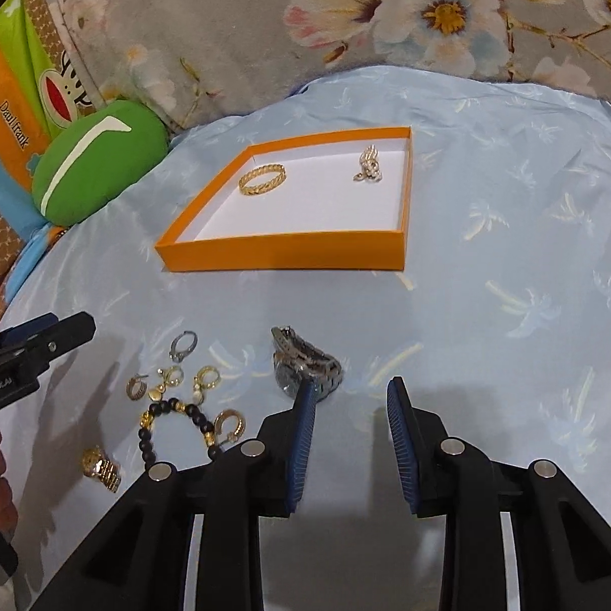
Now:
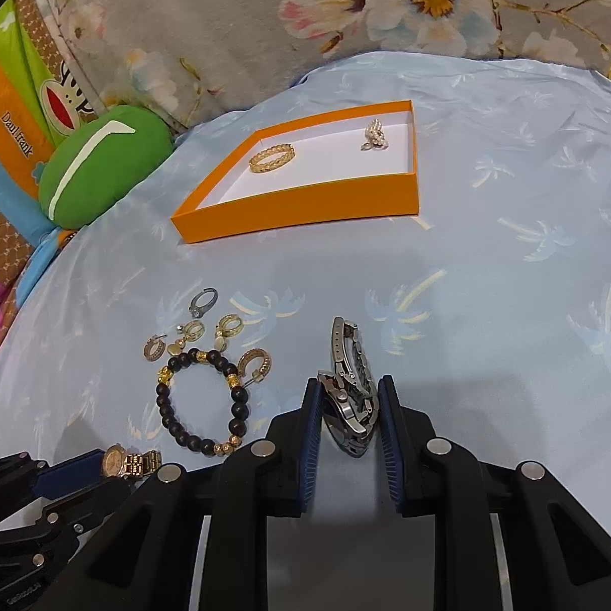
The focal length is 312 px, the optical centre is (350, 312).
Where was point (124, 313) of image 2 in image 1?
[108, 340]
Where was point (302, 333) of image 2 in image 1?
[276, 397]
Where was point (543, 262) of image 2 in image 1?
[524, 338]
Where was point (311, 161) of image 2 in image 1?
[302, 187]
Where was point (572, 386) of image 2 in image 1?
hidden
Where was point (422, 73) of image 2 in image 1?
[425, 94]
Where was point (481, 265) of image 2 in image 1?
[459, 339]
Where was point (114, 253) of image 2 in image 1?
[101, 266]
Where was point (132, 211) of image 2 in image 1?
[121, 218]
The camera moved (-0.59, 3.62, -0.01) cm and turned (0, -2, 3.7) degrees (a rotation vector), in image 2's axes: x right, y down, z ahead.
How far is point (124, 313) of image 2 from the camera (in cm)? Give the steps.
In image 1: (108, 340)
Lens distortion: too large to triangulate
Depth by eye: about 21.4 cm
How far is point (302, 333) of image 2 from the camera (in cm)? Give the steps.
In image 1: (276, 397)
Lens distortion: small
Corrected for the turn = (276, 397) rotated by (0, 2, -3.7) degrees = (293, 401)
Disparity in y = 401 - 333 = 68 px
Pixels from centre = 401 - 312 = 89 px
Depth = (focal length * move down - pixels from centre * move ahead) / disparity = (312 * 3.62 - 89 * (-0.01)) / 68 = (1129.44 - (-0.89)) / 68 = 1130.33 / 68 = 16.6 cm
